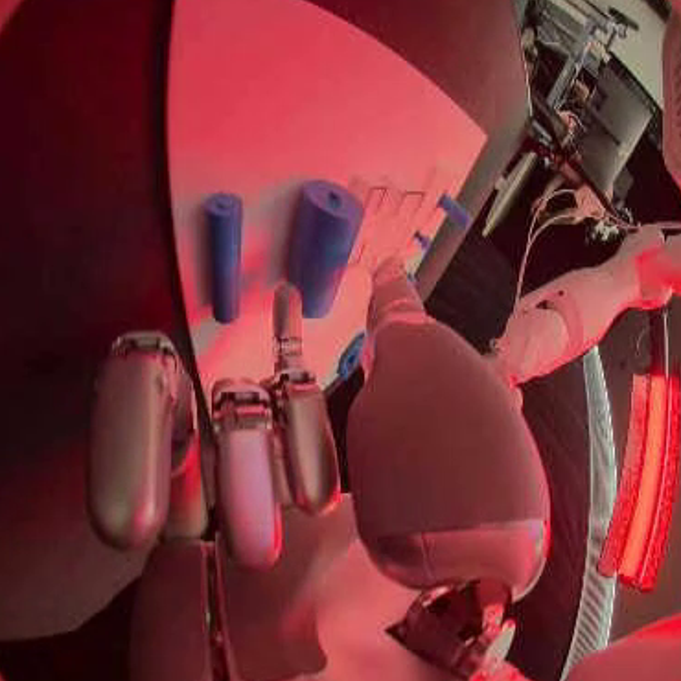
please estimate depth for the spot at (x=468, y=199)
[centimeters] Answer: 41.3 centimeters
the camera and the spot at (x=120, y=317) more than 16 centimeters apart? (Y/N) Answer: N
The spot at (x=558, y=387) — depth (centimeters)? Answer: 167.7 centimeters
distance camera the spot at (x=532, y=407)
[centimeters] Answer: 147.7 centimeters
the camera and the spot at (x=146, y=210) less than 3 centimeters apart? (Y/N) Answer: N
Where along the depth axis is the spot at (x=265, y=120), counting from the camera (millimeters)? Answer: 80 millimeters
